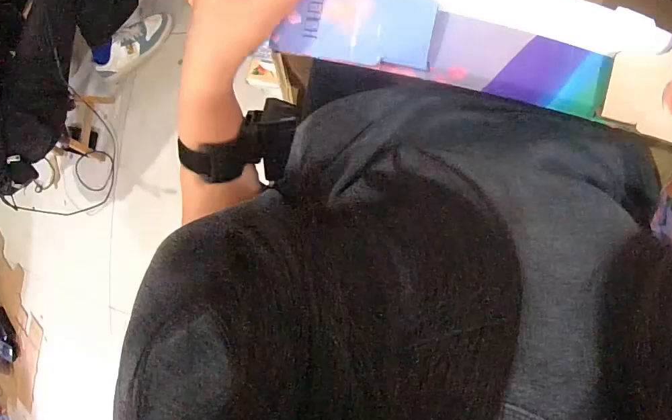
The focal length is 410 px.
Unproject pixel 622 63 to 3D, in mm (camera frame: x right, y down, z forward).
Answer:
(215, -109, 242)

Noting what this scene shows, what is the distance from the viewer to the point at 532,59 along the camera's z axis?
267 millimetres

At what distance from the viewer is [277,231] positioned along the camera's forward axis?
26.4 centimetres

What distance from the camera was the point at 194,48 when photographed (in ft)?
0.892

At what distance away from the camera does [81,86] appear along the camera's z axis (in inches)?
43.66

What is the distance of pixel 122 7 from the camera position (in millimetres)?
863

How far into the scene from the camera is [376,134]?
381 millimetres

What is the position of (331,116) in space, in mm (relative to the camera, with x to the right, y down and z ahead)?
(-5, -93, 406)

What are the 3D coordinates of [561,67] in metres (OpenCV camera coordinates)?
(0.168, -0.107, 0.264)

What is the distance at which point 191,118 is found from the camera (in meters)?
0.294

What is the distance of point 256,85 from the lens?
84.4cm

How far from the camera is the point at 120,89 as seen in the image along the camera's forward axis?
41.16 inches
